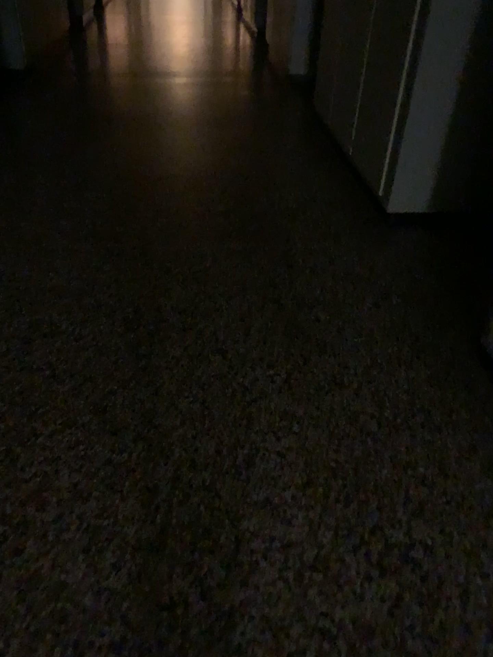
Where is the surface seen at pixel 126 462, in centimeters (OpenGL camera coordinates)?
(-36, -42, -164)

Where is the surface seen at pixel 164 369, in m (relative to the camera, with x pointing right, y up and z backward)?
(-0.30, -0.18, -1.99)

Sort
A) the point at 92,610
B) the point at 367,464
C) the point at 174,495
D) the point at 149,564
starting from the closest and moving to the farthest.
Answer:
the point at 92,610
the point at 149,564
the point at 174,495
the point at 367,464

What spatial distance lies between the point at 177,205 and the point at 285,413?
5.70ft

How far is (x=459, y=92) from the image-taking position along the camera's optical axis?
8.48 ft

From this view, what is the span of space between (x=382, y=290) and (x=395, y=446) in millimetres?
949

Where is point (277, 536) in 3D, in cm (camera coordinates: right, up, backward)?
(9, -58, -146)

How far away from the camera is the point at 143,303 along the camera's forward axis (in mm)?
2326

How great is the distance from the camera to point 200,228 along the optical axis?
9.61 ft

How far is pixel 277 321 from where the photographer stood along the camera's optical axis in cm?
226

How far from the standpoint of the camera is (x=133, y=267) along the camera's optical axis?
8.43 ft

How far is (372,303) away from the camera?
7.89 ft

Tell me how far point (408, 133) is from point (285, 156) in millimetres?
1347

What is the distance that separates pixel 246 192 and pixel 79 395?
1914 millimetres

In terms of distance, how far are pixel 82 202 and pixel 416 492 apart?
2424 millimetres

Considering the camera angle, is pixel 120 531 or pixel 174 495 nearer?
pixel 120 531

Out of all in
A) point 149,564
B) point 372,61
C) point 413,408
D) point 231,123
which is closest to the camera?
point 149,564

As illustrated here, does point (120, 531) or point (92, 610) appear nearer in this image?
point (92, 610)

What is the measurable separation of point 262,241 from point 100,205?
993mm

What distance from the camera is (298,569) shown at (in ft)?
4.54

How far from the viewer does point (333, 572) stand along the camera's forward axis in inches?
54.5

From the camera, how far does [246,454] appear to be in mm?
1684

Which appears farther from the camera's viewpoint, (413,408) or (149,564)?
(413,408)
